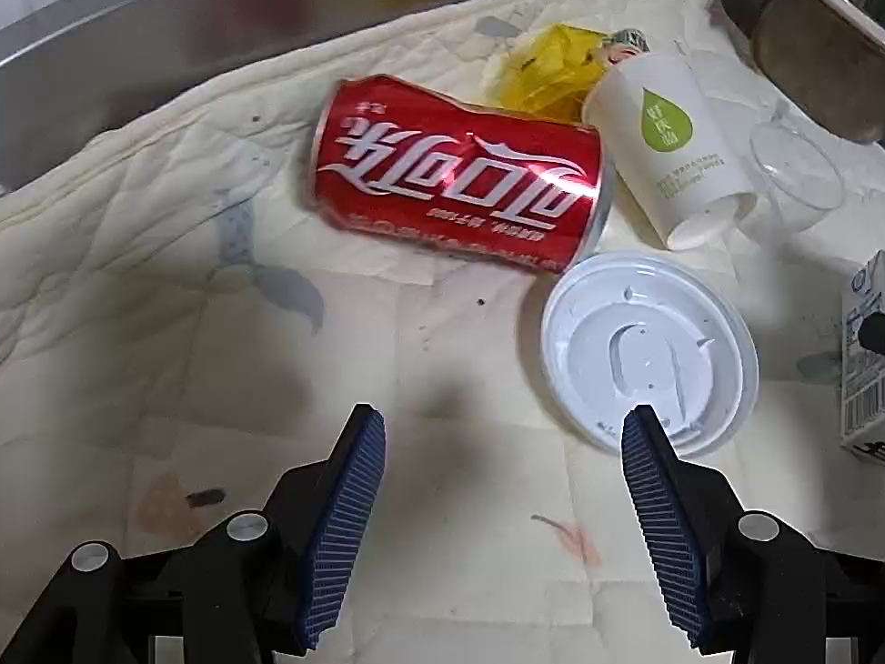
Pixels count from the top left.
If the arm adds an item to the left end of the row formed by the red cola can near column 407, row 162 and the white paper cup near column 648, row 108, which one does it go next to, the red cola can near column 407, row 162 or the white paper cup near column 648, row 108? the red cola can
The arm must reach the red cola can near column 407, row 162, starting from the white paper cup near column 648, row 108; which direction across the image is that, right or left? left
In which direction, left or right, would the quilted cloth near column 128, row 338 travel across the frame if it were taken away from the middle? left
